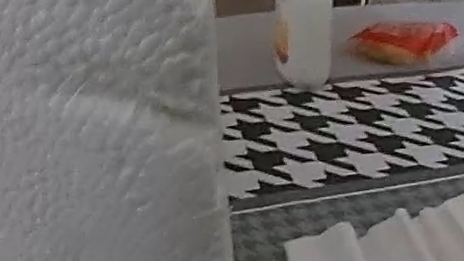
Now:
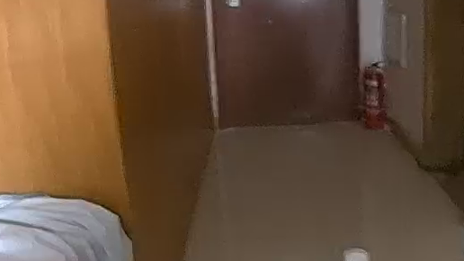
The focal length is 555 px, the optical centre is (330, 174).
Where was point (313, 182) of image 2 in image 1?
hidden
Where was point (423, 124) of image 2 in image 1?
out of view
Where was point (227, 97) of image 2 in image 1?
out of view
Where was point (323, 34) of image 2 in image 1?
out of view
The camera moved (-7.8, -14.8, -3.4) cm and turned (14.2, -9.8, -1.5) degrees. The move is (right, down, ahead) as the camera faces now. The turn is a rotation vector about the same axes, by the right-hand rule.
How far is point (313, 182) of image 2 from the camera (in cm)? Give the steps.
Match in image 1: hidden, so can't triangulate
Depth ≈ 291.5 cm
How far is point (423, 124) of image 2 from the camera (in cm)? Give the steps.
Match in image 1: out of view, so can't triangulate
Depth ≈ 301.8 cm
